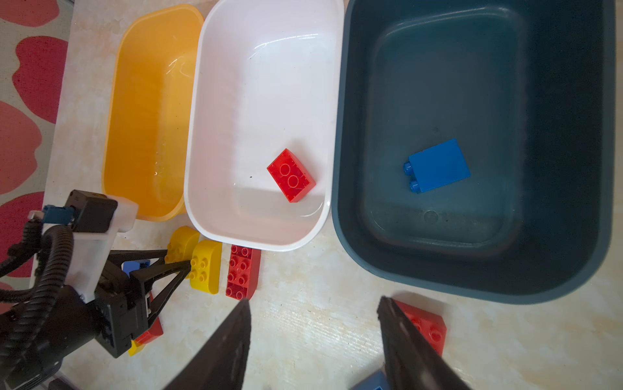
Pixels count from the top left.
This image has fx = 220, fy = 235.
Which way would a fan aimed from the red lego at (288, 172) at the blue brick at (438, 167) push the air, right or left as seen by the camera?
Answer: Right.
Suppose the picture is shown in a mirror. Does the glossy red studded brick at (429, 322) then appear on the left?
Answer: Yes.
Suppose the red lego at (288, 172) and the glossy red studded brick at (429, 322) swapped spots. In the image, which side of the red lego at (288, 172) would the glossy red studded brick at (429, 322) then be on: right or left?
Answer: Left.
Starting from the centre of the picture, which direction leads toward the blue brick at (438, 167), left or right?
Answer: Right.
